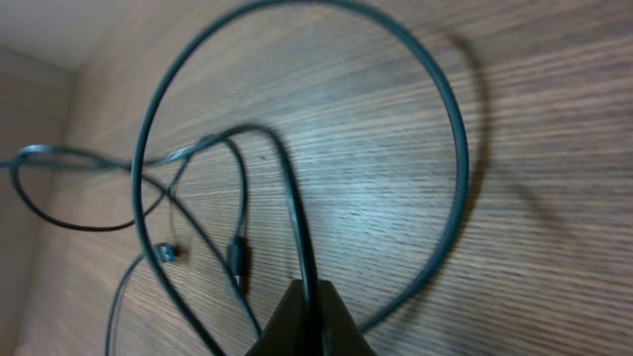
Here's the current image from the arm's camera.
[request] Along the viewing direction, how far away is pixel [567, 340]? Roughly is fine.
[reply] 0.09 m from the camera.
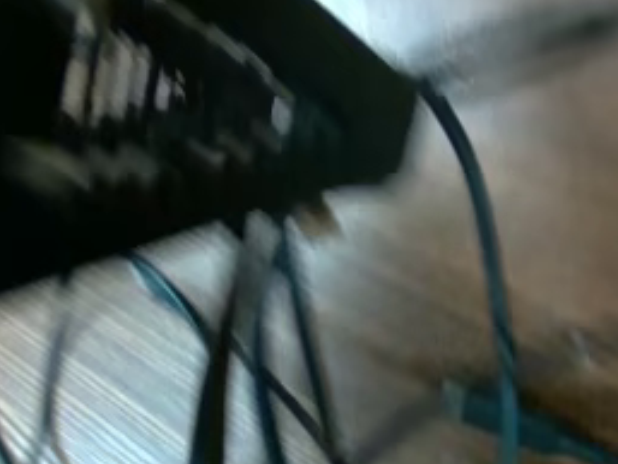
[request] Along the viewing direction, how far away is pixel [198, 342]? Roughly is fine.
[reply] 0.27 m from the camera.
